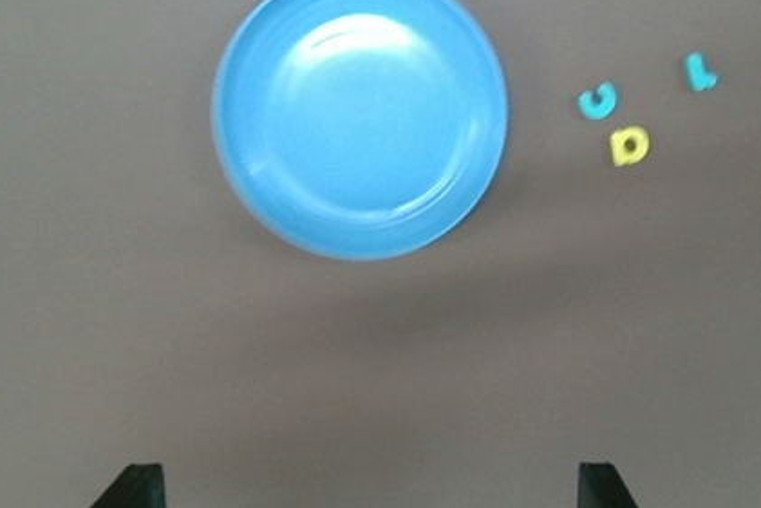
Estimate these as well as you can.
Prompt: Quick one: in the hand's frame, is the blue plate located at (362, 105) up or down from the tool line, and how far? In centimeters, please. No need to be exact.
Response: 11 centimeters up.

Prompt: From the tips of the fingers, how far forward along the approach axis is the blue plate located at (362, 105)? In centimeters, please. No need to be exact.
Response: Approximately 34 centimeters.

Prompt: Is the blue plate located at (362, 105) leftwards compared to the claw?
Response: Yes

